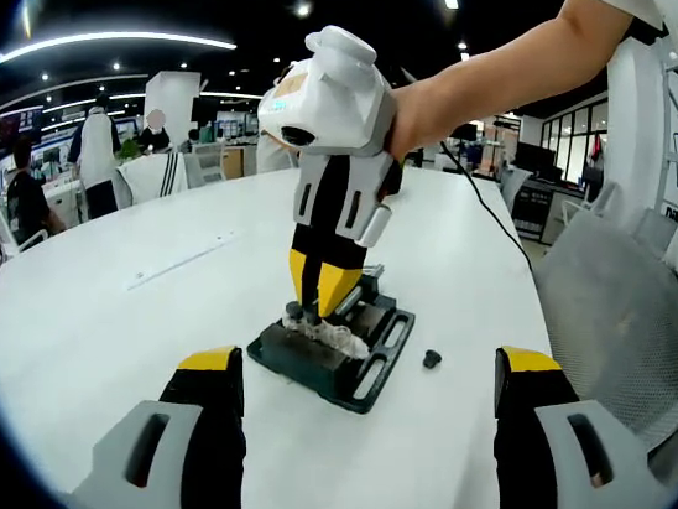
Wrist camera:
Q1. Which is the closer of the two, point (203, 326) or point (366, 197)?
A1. Point (366, 197)

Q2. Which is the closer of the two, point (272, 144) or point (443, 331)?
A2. Point (443, 331)

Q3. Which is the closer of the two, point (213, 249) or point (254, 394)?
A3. Point (254, 394)

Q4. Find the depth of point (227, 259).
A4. 0.445 metres

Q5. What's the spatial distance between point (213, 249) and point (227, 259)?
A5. 0.063 metres

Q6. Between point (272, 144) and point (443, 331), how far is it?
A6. 1.631 metres

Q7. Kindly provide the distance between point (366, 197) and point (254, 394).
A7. 0.198 metres

